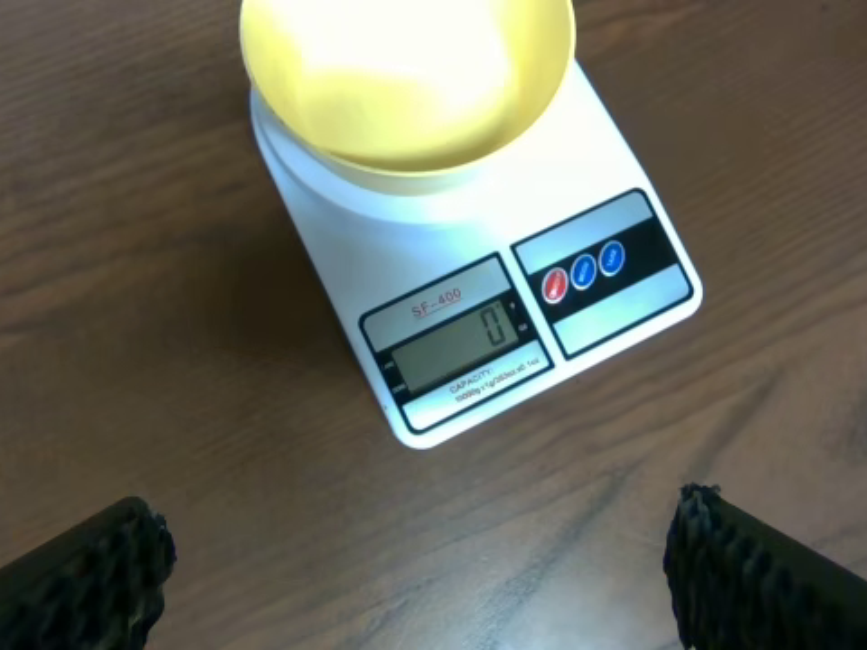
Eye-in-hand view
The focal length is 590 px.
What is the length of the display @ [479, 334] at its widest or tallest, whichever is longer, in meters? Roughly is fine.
0.05m.
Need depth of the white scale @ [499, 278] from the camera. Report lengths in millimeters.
253mm.
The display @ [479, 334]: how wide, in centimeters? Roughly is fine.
2cm.
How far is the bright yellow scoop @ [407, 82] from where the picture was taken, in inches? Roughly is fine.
10in.
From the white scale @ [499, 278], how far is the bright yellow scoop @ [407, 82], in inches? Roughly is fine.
4in.
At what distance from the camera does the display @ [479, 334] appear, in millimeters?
250mm.
